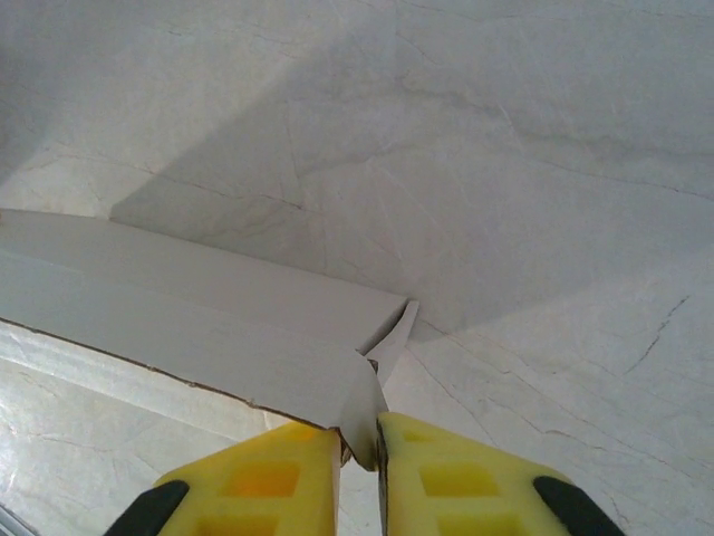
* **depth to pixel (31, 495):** 29.2 cm.
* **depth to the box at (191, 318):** 10.0 cm.
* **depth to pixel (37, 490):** 29.1 cm.
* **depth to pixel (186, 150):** 25.3 cm.
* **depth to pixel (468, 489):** 7.1 cm.
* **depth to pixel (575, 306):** 21.0 cm.
